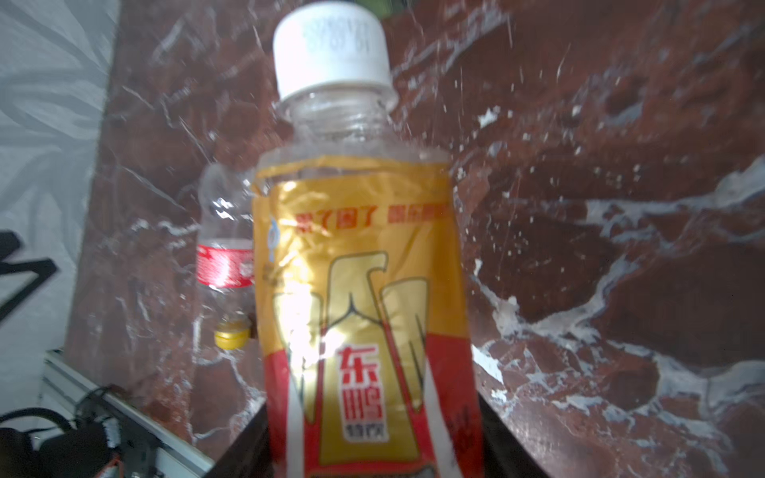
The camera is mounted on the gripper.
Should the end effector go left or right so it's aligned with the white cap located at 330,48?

Left.

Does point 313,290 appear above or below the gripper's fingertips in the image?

Above.

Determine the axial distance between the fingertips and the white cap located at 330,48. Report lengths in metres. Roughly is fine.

About 0.03m.

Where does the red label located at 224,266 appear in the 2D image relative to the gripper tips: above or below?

Above.

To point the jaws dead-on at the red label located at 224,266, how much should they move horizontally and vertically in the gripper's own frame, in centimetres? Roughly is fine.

Left by 12cm; down by 3cm.

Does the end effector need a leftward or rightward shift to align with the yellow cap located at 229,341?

Left.

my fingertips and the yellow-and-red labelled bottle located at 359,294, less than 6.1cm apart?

Yes.

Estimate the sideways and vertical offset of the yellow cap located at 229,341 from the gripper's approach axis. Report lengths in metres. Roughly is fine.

Left by 0.13m; down by 0.11m.

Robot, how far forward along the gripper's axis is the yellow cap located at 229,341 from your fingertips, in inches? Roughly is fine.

About 5in.

